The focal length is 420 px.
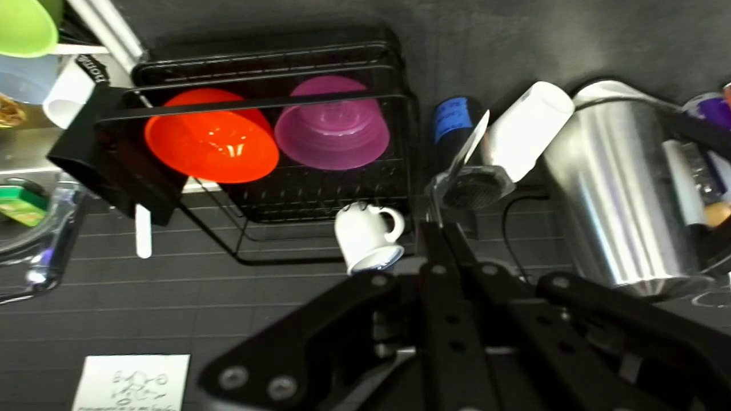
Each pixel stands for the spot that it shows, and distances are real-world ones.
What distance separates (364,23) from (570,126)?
27.8 centimetres

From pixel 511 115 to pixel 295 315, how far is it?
47.2 centimetres

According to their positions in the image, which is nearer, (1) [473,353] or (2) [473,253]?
(1) [473,353]

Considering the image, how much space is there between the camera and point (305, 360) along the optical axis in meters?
0.089

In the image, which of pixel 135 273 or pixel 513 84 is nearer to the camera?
pixel 513 84

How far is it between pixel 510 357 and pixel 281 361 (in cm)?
5.0

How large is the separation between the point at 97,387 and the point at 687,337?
81.5 cm

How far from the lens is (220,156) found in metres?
0.500

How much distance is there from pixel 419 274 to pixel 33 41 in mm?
633

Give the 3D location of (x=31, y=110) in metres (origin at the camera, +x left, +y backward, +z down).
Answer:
(0.540, -0.675, -0.155)

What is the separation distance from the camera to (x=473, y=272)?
12.8cm

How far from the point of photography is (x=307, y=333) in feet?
0.315

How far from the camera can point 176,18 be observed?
42.4 cm

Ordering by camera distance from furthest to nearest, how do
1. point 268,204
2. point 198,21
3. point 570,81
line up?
point 268,204
point 570,81
point 198,21

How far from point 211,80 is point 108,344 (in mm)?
534

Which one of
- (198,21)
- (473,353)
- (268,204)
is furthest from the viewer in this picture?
(268,204)

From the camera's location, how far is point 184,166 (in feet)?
1.616

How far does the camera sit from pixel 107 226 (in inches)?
30.73

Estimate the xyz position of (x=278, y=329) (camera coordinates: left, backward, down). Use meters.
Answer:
(0.020, -0.097, 0.029)

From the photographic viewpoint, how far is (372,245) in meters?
0.605

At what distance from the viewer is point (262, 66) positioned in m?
0.419

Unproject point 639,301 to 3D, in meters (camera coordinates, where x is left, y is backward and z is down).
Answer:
(-0.073, -0.112, 0.025)
